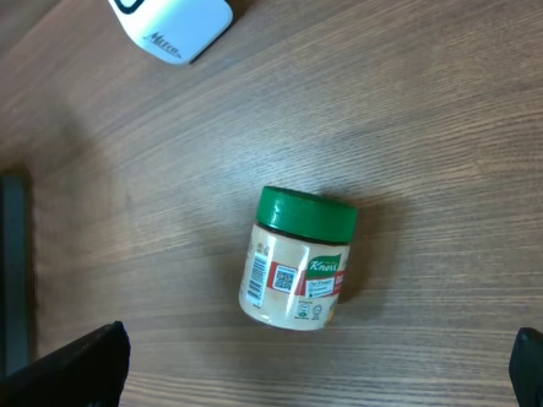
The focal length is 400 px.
- Would choosing the white barcode scanner at <174, 15> be an error if the request was for whichever of the white barcode scanner at <174, 15> and the round green lid at <305, 215> is further right in the image?
- yes
- When passing the round green lid at <305, 215> over to the white barcode scanner at <174, 15>, does the object travel leftward in the photo?
- yes
